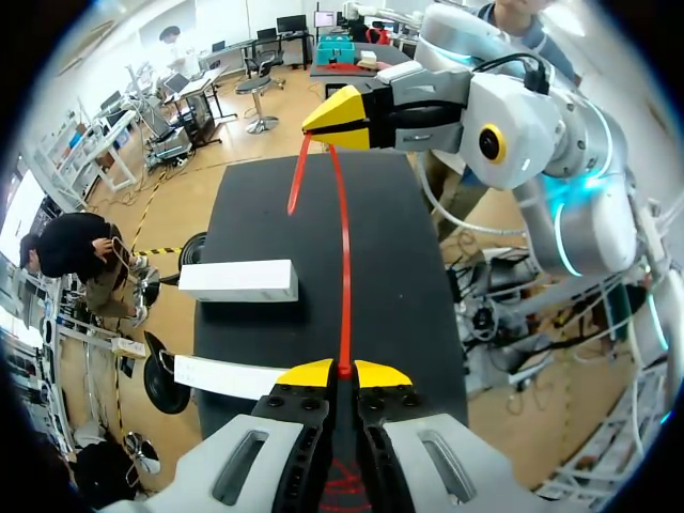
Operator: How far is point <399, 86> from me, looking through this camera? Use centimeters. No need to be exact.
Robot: approximately 11 cm
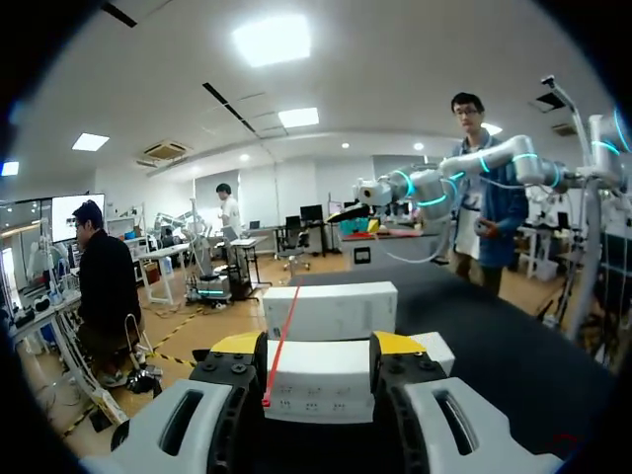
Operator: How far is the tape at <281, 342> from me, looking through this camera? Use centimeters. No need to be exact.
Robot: approximately 25 cm
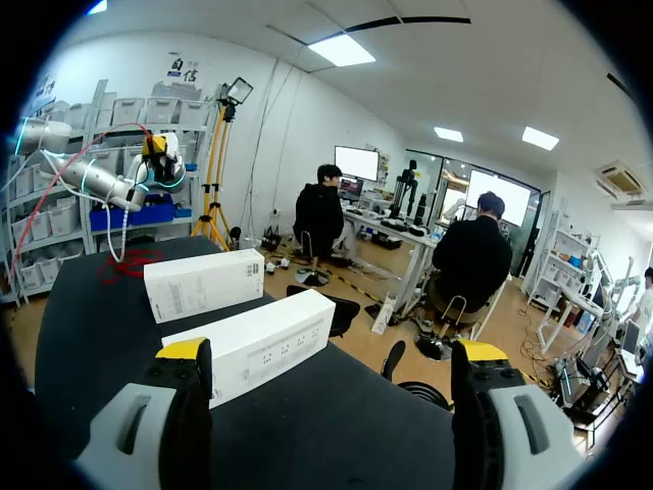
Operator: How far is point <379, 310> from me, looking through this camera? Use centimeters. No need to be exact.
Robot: approximately 189 cm
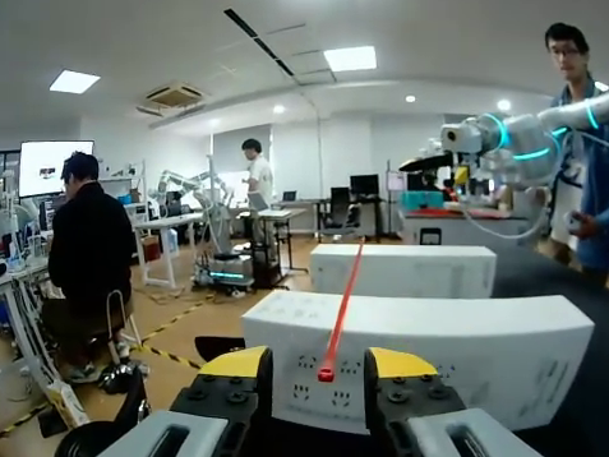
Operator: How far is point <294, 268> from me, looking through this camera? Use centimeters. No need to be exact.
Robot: approximately 325 cm
